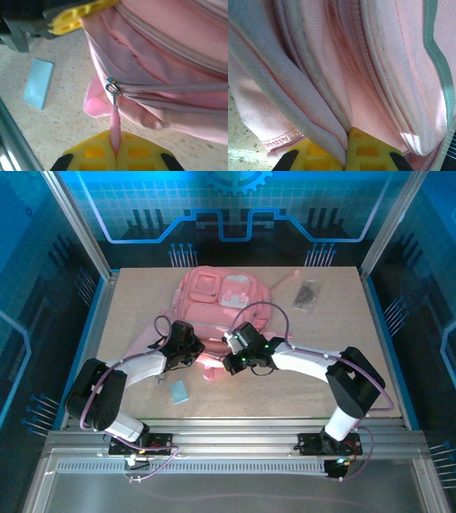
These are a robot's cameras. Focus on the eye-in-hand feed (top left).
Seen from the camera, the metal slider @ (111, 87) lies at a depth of 10cm.
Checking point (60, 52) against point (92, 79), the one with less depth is point (92, 79).
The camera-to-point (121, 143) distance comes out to 7cm.
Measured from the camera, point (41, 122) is 22cm away.
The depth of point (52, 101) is 22cm.
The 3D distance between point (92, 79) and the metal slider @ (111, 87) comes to 9cm.
